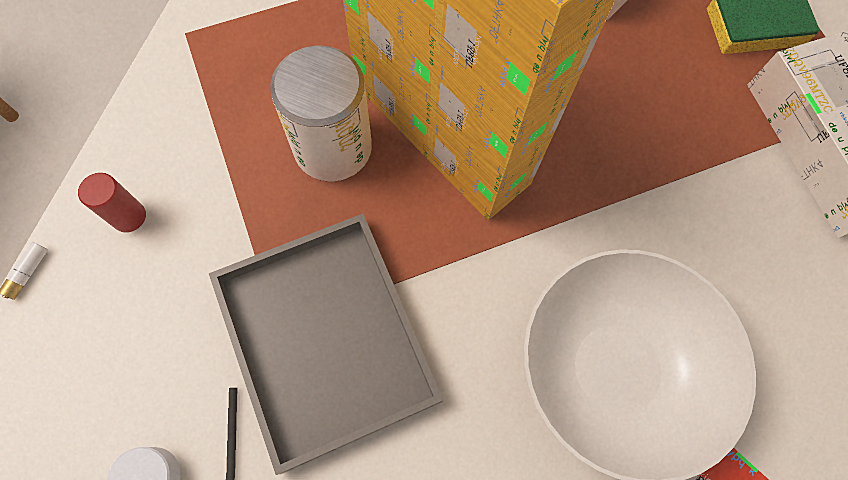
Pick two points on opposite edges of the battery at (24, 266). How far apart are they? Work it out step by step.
Real size ≈ 5.1 cm
Opposite edges: (4, 297), (39, 245)
Size in pixels = √((39 - 4)² + (297 - 245)²) = 63 px
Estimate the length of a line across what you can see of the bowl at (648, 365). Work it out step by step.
Real size ≈ 17.6 cm
Opposite edges: (525, 365), (754, 365)
Size in pixels = 754 - 525 = 229 px
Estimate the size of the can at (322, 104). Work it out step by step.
Real size ≈ 12.1 cm
Opposite edges: (304, 48), (347, 177)
Size in pixels = √((347 - 304)² + (177 - 48)²) = 136 px
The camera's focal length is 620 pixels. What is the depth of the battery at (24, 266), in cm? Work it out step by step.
Distance = focal length · real size / size in pixels = 620 · 5.1 / 63 = 50.2 cm
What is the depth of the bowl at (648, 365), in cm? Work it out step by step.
Distance = focal length · real size / size in pixels = 620 · 17.6 / 229 = 47.7 cm
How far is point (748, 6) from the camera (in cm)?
62.1
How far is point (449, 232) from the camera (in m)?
0.56
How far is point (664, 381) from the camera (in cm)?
52.0
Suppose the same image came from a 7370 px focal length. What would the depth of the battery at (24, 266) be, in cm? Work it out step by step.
Distance = focal length · real size / size in pixels = 7370 · 5.1 / 63 = 596.6 cm
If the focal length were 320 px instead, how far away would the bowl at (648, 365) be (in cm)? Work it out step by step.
Distance = focal length · real size / size in pixels = 320 · 17.6 / 229 = 24.6 cm
